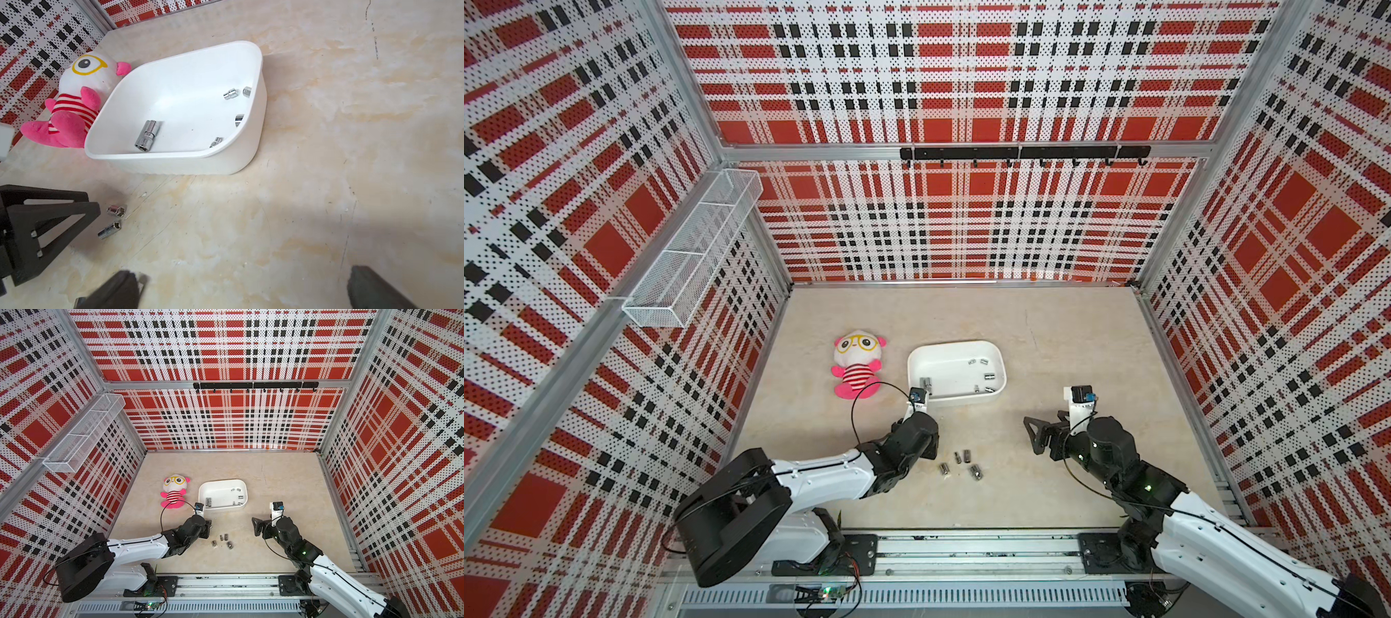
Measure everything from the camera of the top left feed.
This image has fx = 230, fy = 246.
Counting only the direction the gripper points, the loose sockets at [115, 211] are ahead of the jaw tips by 18.2 cm.
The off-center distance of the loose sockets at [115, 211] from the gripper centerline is 17.1 cm to the left.
